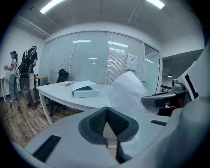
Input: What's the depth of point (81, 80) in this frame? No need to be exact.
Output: Estimated at 129 centimetres.
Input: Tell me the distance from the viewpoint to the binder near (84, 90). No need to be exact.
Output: I'd estimate 43 centimetres.
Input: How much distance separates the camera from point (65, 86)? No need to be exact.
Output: Estimated at 61 centimetres.
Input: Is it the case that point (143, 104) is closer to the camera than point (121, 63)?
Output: Yes
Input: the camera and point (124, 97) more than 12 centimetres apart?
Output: Yes
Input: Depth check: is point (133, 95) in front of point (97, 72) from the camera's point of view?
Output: Yes
